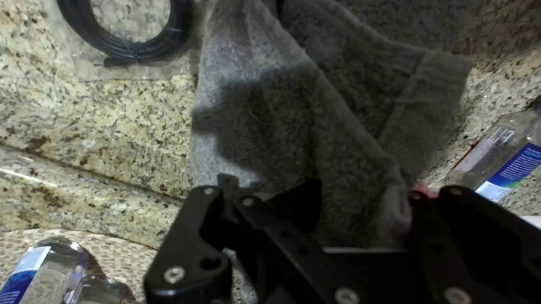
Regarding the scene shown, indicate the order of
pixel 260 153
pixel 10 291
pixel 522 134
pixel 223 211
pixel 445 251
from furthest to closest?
1. pixel 522 134
2. pixel 10 291
3. pixel 260 153
4. pixel 223 211
5. pixel 445 251

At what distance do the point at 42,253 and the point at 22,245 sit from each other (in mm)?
56

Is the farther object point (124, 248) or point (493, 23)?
point (124, 248)

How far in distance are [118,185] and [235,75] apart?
0.299 m

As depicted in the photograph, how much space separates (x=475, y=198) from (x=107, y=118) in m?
0.436

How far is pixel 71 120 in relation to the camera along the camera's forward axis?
0.424 m

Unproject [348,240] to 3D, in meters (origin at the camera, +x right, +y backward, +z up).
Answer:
(0.034, -0.136, -0.039)

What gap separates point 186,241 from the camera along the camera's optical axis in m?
0.096

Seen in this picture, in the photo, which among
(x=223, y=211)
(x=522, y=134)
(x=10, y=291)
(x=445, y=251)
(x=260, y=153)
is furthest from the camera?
(x=522, y=134)

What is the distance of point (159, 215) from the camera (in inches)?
15.64

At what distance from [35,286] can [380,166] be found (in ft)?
1.301

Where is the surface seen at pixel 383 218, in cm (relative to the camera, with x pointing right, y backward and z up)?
(3.9, -11.0, -2.3)

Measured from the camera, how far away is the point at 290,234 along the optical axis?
0.314ft

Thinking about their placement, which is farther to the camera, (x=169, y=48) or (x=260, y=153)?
(x=169, y=48)

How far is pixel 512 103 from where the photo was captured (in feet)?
1.428

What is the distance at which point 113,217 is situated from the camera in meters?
0.392

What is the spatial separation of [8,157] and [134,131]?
5.65 inches

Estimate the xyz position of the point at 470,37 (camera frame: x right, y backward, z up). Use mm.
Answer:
(237, -371, 138)

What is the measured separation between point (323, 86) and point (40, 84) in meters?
0.400

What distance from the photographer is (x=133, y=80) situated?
39.0cm

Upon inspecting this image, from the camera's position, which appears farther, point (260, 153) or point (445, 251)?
point (260, 153)

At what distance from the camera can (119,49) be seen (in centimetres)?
35.6

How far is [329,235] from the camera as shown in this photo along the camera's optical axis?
0.309ft
